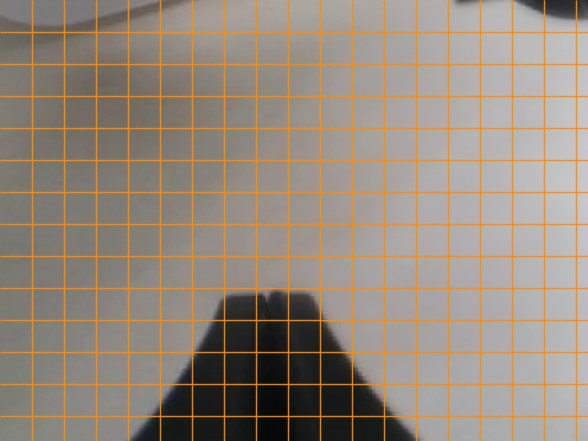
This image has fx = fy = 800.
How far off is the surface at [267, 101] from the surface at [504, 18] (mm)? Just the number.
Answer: 82
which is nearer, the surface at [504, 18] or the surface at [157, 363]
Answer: surface at [157, 363]
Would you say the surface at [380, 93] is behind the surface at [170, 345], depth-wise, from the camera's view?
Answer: Yes
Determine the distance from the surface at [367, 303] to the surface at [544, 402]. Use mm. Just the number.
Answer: 44
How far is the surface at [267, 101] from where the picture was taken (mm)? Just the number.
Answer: 205
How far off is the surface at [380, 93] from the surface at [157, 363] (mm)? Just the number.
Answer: 94
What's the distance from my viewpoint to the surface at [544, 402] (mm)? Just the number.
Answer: 188
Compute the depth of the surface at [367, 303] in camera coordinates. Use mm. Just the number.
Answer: 188
